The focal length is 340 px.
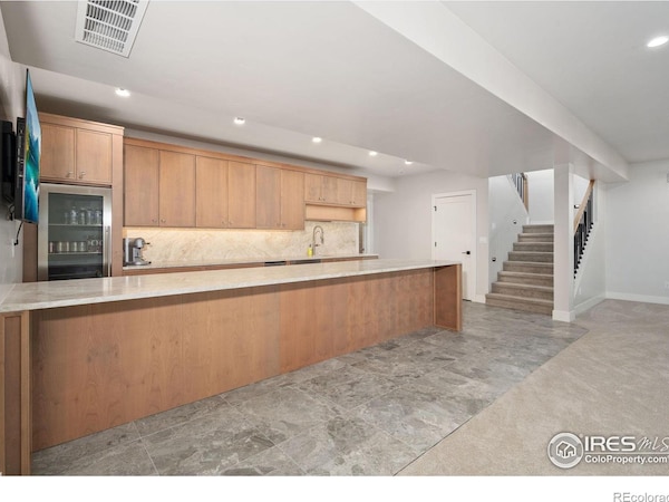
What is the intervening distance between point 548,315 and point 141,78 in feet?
18.9

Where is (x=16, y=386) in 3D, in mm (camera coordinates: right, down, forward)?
(-1453, 618, 1506)

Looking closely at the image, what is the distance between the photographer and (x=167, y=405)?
2223 mm

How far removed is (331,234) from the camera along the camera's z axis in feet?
21.7

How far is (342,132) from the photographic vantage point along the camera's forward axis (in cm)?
338

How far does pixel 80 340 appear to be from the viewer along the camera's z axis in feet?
6.26

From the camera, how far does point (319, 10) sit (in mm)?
1602

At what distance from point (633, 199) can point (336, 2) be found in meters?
7.03

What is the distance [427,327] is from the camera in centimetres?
432

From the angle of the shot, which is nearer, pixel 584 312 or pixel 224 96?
pixel 224 96

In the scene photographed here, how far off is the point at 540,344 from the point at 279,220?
384 cm

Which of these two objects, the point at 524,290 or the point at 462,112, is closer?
the point at 462,112

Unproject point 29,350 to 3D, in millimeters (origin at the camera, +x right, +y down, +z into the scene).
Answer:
(-1433, 469, 1551)

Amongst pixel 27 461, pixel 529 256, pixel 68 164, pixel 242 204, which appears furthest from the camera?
pixel 529 256

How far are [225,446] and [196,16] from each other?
2.25 meters

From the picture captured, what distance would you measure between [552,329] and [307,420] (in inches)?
146

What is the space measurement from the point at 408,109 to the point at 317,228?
3.75m

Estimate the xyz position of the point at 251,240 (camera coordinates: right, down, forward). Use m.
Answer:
(-1.34, -0.17, 5.37)

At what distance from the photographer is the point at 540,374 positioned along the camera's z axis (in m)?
2.91

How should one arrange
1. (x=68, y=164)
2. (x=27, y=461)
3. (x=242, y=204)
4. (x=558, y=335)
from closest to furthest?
1. (x=27, y=461)
2. (x=68, y=164)
3. (x=558, y=335)
4. (x=242, y=204)

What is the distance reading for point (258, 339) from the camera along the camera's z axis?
8.76 feet

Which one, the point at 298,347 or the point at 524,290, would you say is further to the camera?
the point at 524,290

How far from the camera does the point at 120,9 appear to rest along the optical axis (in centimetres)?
162
